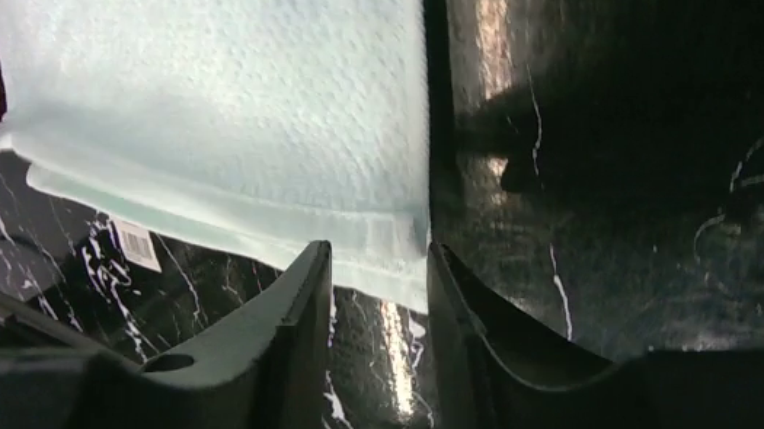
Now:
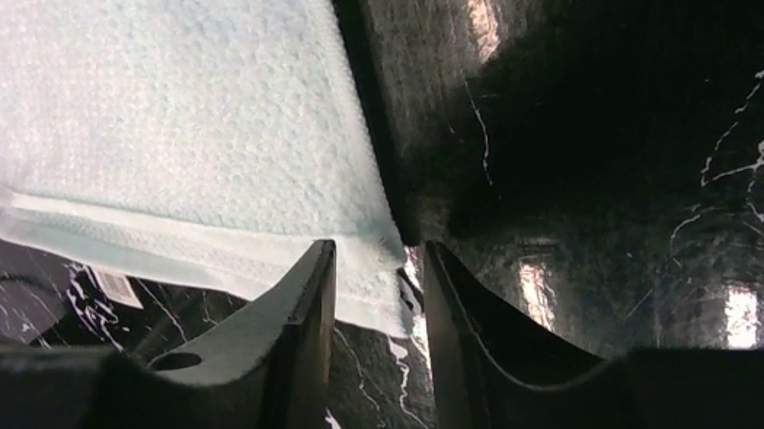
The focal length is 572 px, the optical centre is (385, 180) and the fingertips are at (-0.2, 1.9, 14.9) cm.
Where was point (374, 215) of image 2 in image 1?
[414, 196]
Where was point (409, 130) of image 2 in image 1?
[470, 116]
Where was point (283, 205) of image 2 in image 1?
[330, 177]
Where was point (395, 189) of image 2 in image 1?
[447, 168]
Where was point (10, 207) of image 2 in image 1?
[47, 159]
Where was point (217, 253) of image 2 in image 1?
[255, 219]
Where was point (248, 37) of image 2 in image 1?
[337, 14]
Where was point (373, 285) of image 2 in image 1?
[405, 262]
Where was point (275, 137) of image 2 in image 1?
[342, 111]
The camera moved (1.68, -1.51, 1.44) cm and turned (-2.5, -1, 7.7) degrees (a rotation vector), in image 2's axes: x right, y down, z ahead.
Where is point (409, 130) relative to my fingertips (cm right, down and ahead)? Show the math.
In image 1: (470, 116)
Lens distortion: small
With the camera's turn undone = (470, 116) rotated by (2.5, 1, -7.7) degrees = (470, 79)
Parallax in x = 470 − 409 = 61 px
Pixels from centre = 470 − 385 = 85 px
Depth = (focal length × move right − pixels from centre × move ahead) ÷ parallax = (572 × 1.68 − 85 × 1.44) ÷ 61 = (960.96 − 122.4) ÷ 61 = 838.56 ÷ 61 = 13.7 cm
Right of the camera = (x − centre x) × depth ÷ focal length = (409 − 385) × 13.7 ÷ 572 = 0.6 cm
Down from the camera = (y − centre y) × depth ÷ focal length = (130 − 180) × 13.7 ÷ 572 = -1.2 cm
Offset = (right, down, depth) − fingertips = (0.6, -1.2, 13.7) − (-0.2, 1.9, 14.9) = (0.8, -3.1, -1.2) cm
Would the fingertips close on that exact spot? no
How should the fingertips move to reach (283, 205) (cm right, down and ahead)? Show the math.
In image 1: (330, 177)
Lens distortion: small
With the camera's turn undone = (330, 177) rotated by (2.5, 1, -7.7) degrees = (338, 159)
Parallax in x = 338 − 283 = 55 px
Pixels from centre = 338 − 385 = -47 px
Depth = (focal length × move right − pixels from centre × move ahead) ÷ parallax = (572 × 1.68 − (-47) × 1.44) ÷ 55 = (960.96 − (-67.68)) ÷ 55 = 1028.64 ÷ 55 = 18.7 cm
Right of the camera = (x − centre x) × depth ÷ focal length = (283 − 385) × 18.7 ÷ 572 = -3.3 cm
Down from the camera = (y − centre y) × depth ÷ focal length = (205 − 180) × 18.7 ÷ 572 = 0.8 cm
Offset = (right, down, depth) − fingertips = (-3.3, 0.8, 18.7) − (-0.2, 1.9, 14.9) = (-3.1, -1.1, 3.8) cm
Would the fingertips close on that exact spot? no
